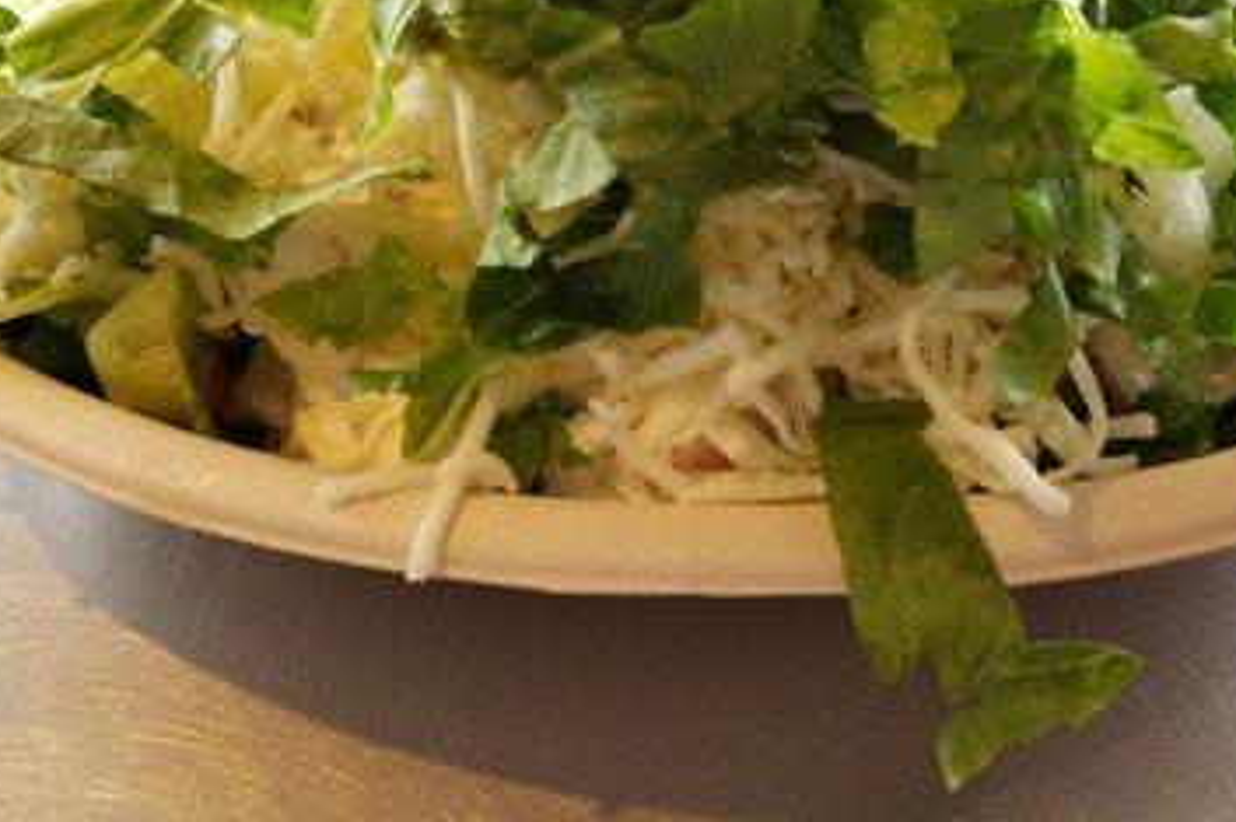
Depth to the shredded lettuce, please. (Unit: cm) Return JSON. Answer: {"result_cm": 32.5}
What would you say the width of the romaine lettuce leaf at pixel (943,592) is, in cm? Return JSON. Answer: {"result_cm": 1.7}
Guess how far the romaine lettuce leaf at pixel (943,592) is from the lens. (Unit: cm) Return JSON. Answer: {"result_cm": 32.6}
